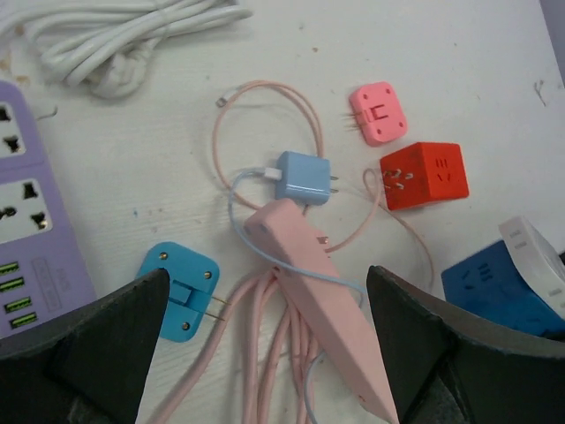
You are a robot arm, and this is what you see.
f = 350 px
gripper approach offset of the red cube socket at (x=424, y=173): 17 centimetres
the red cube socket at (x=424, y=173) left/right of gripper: Right
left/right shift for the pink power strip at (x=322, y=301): 3 centimetres right
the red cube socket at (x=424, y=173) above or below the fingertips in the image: Above
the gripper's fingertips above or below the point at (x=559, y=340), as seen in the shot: Above
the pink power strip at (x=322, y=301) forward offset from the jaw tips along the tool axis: 4 centimetres
